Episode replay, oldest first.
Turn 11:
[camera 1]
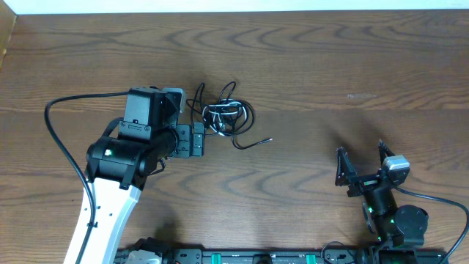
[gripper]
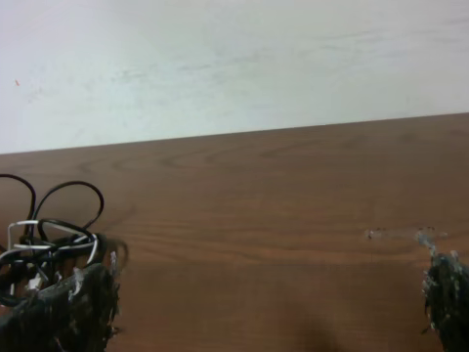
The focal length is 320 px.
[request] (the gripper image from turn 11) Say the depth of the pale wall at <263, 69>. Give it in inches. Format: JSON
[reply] {"value_in": 22.6}
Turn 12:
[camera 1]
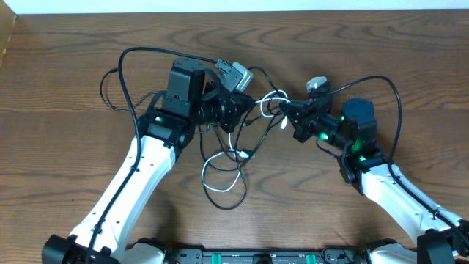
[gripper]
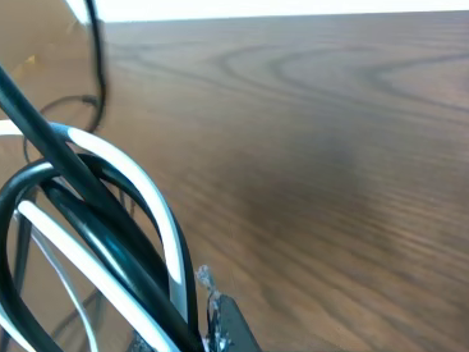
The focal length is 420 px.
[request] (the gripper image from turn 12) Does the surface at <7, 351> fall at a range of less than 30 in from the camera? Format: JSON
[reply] {"value": true}
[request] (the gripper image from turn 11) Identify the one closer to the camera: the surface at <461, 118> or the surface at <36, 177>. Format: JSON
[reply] {"value": "surface at <461, 118>"}
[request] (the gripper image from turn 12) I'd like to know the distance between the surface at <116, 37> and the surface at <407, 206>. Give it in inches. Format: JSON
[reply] {"value_in": 24.2}
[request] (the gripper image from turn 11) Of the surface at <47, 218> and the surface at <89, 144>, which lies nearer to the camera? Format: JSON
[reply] {"value": "surface at <47, 218>"}
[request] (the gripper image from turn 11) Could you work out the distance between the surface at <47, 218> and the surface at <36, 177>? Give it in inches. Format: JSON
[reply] {"value_in": 7.5}
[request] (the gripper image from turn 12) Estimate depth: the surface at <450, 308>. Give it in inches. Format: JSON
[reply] {"value_in": 9.8}
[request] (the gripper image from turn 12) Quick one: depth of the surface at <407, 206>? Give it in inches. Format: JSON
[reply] {"value_in": 12.0}
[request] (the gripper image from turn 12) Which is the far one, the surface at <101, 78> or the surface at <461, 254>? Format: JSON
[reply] {"value": "surface at <101, 78>"}
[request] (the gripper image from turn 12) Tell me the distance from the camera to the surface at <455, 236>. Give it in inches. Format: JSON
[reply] {"value_in": 10.9}
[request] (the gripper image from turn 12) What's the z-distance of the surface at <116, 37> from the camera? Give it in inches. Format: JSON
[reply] {"value_in": 29.2}
